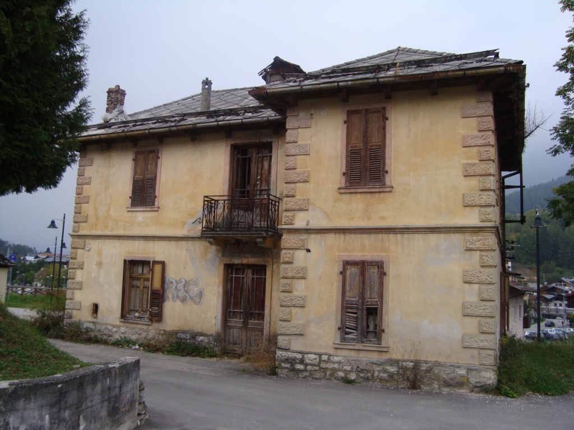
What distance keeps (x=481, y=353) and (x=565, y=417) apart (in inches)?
69.4

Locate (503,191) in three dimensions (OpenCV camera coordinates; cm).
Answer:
(700, -75, 1678)

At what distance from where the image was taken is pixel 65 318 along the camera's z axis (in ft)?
50.0

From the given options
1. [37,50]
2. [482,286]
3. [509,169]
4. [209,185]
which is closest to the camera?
[37,50]

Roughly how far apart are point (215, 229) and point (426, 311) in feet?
17.9

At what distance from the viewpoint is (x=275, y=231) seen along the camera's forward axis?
12383 mm

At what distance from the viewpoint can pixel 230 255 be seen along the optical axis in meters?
13.2

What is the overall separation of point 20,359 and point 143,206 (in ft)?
27.7

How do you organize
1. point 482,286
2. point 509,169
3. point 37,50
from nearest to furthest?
point 37,50 < point 482,286 < point 509,169

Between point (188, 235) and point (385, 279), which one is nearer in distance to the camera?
point (385, 279)

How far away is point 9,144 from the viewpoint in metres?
6.89

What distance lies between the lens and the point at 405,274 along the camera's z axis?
1030 cm

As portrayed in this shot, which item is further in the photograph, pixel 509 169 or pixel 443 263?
pixel 509 169

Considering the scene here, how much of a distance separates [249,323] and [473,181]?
20.7 feet

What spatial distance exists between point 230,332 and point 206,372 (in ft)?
6.93

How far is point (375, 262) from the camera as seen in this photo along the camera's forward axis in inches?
415

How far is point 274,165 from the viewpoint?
1294 cm

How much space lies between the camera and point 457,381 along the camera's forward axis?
966cm

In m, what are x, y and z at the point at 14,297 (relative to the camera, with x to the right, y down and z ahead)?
(-17.32, 5.25, 33.00)

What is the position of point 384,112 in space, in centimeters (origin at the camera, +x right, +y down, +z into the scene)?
(206, -216, 1092)

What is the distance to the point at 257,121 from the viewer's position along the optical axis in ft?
41.9

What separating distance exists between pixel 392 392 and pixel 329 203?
3.96 meters

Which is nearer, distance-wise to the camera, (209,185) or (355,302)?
(355,302)
